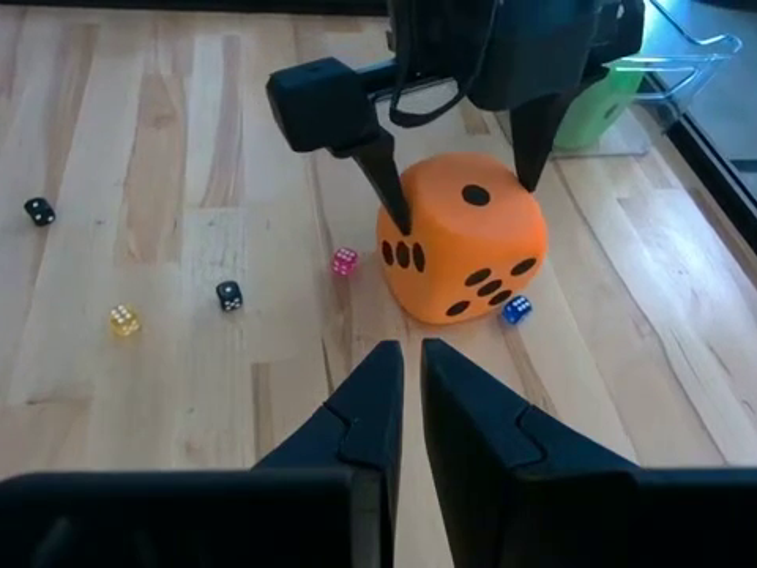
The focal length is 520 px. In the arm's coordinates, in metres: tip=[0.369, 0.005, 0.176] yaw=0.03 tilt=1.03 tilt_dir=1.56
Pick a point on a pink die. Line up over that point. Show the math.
Pink die: at (346, 257)
Spot straight below the gripper: (368, 550)
Offset right in the picture ~ -0.017 m
Offset up in the picture ~ 0.174 m
Picture right, in the arm's axes = (cos(yaw), sin(yaw)) = (cos(0.03), sin(0.03)) = (1.000, 0.030)
Picture up, in the arm's axes = (-sin(yaw), cos(yaw)) = (-0.030, 1.000)
Move = offset right * picture right + offset up * picture up = -0.017 * (1.000, 0.030) + 0.174 * (-0.030, 1.000) = (-0.022, 0.173) m
New position = tip + move = (0.369, 0.005) + (-0.022, 0.173) = (0.347, 0.178) m
Distance to move = sqrt((-0.022)**2 + 0.173**2) = 0.174 m
Lined up before the move (within 0.02 m)? 0.174 >= 0.02, so no
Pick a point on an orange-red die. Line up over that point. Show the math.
Orange-red die: at (458, 267)
Spot straight below the gripper: (368, 550)
Offset right in the picture ~ 0.045 m
Offset up in the picture ~ 0.132 m
Picture right, in the arm's axes = (cos(yaw), sin(yaw)) = (cos(0.03), sin(0.03)) = (1.000, 0.030)
Picture up, in the arm's axes = (-sin(yaw), cos(yaw)) = (-0.030, 1.000)
Move = offset right * picture right + offset up * picture up = 0.045 * (1.000, 0.030) + 0.132 * (-0.030, 1.000) = (0.041, 0.133) m
New position = tip + move = (0.369, 0.005) + (0.041, 0.133) = (0.410, 0.138) m
Distance to move = sqrt(0.041**2 + 0.133**2) = 0.139 m
Lined up before the move (within 0.02 m)? 0.139 >= 0.02, so no
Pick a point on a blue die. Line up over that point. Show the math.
Blue die: at (518, 310)
Spot straight below the gripper: (368, 550)
Offset right in the picture ~ 0.097 m
Offset up in the picture ~ 0.143 m
Picture right, in the arm's axes = (cos(yaw), sin(yaw)) = (cos(0.03), sin(0.03)) = (1.000, 0.030)
Picture up, in the arm's axes = (-sin(yaw), cos(yaw)) = (-0.030, 1.000)
Move = offset right * picture right + offset up * picture up = 0.097 * (1.000, 0.030) + 0.143 * (-0.030, 1.000) = (0.093, 0.146) m
New position = tip + move = (0.369, 0.005) + (0.093, 0.146) = (0.462, 0.151) m
Distance to move = sqrt(0.093**2 + 0.146**2) = 0.173 m
Lined up before the move (within 0.02 m)? 0.173 >= 0.02, so no
